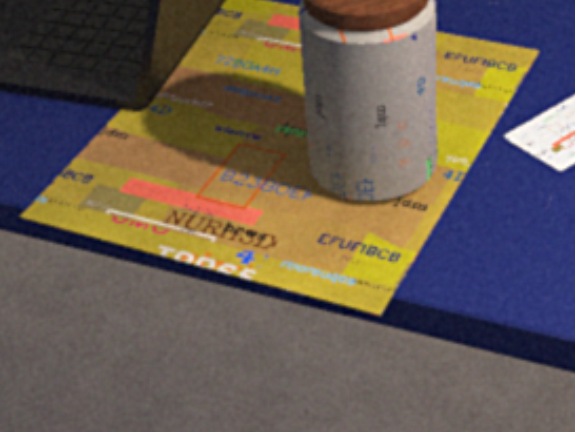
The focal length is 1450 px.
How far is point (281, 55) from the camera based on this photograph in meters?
1.112

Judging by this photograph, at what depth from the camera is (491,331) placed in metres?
0.878

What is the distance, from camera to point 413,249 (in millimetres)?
925

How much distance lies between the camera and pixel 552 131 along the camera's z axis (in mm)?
1012

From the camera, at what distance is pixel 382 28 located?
87.8 centimetres

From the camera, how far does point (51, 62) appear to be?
1104 mm

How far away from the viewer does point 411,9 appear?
88.1cm

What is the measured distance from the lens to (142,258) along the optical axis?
0.969m
